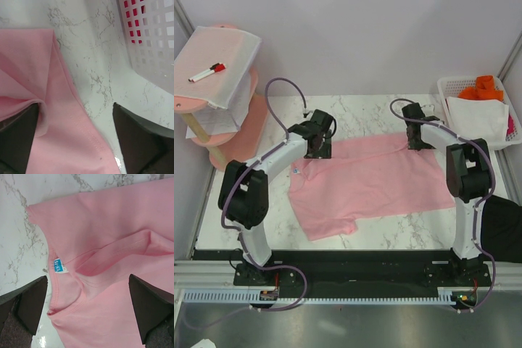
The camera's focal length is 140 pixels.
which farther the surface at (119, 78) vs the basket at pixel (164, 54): surface at (119, 78)
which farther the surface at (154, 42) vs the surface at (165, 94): surface at (165, 94)
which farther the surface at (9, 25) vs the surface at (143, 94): surface at (143, 94)
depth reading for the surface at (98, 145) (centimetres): 20.5
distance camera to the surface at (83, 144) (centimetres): 19.1
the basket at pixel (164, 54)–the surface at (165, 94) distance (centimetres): 14.9
